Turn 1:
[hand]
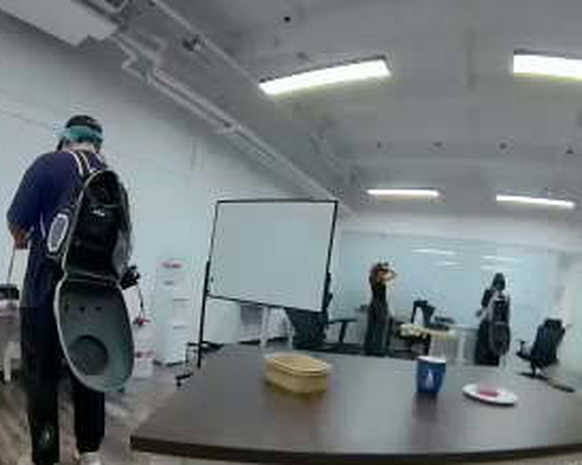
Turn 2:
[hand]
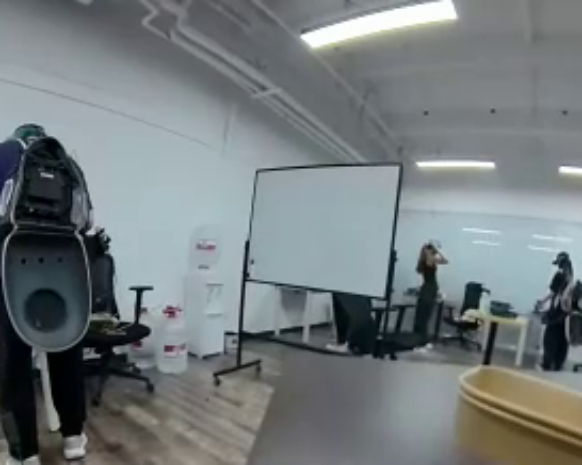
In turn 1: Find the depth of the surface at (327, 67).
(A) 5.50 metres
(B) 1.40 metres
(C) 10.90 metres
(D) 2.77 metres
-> (D)
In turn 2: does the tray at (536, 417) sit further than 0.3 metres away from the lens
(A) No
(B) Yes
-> (A)
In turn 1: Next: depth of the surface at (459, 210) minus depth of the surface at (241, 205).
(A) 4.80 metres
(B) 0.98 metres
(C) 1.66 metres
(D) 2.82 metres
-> (D)
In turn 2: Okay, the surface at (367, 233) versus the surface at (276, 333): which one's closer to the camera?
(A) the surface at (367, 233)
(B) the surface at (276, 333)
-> (A)
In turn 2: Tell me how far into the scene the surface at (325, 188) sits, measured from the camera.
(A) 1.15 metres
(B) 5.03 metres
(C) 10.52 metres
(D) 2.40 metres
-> (D)
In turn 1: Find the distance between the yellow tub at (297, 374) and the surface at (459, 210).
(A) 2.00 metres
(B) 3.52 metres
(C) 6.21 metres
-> (C)
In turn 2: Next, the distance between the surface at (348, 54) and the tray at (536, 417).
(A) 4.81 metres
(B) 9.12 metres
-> (A)
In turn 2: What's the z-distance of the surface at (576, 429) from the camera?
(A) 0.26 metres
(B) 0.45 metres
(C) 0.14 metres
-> (C)
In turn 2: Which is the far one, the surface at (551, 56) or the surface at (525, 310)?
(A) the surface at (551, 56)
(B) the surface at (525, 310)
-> (B)
